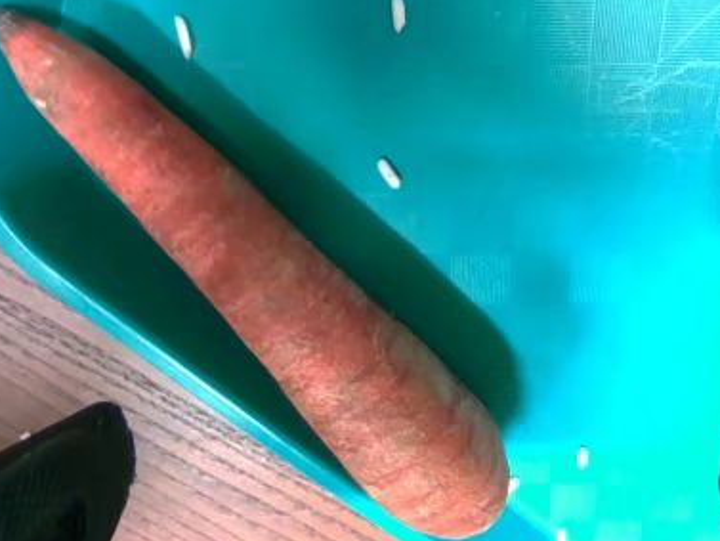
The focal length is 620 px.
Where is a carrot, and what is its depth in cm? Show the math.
Location: (403, 425)
Edges: (11, 12), (493, 521)
Size in pixels = √((493 - 11)² + (521 - 12)²) = 701 px
Actual size ≈ 12.9 cm
Depth = focal length × actual size / size in pixels = 620 × 12.9 / 701 = 11.4 cm
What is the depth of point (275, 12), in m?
0.109
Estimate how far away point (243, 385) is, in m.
0.125
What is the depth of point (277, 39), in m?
0.110
